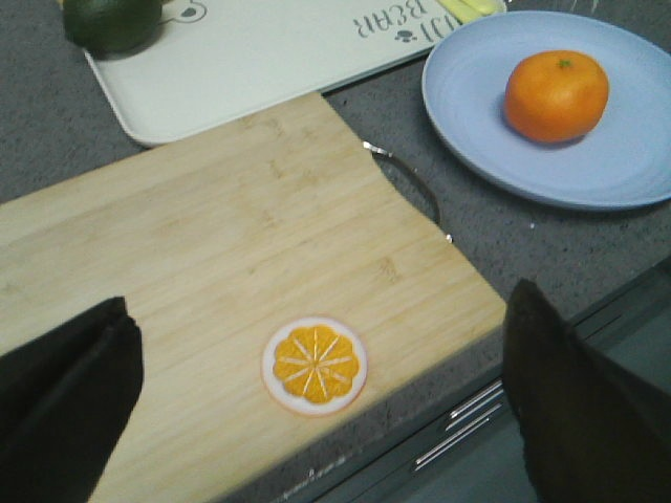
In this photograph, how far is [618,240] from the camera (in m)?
0.362

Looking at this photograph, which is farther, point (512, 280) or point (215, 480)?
point (512, 280)

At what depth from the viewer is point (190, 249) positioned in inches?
12.99

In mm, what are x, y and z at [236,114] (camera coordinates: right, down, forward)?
(-82, -93, 421)

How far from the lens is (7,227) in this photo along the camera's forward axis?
336 millimetres

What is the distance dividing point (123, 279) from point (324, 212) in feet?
0.439

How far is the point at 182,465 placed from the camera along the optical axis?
258 millimetres

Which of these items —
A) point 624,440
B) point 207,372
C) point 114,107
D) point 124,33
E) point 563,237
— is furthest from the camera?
point 124,33

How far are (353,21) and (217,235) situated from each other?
27.9 cm

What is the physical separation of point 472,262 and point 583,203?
84 mm

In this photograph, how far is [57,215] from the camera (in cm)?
34.2

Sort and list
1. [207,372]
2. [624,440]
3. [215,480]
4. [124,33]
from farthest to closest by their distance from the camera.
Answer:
[124,33]
[207,372]
[215,480]
[624,440]

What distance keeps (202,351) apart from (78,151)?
0.207 metres

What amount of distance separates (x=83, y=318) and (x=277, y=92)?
14.72 inches

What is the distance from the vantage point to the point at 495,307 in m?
0.311

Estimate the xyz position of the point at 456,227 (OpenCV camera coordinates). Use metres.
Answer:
(0.085, 0.000, 0.365)

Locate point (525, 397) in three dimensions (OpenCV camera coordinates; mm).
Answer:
(34, 30, 92)

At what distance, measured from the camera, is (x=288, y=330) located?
29.7cm

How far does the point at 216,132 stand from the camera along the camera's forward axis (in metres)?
0.390

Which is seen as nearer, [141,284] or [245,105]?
[141,284]

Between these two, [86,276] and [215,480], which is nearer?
[215,480]

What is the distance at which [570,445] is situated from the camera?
0.261 feet

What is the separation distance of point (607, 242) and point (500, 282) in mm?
87
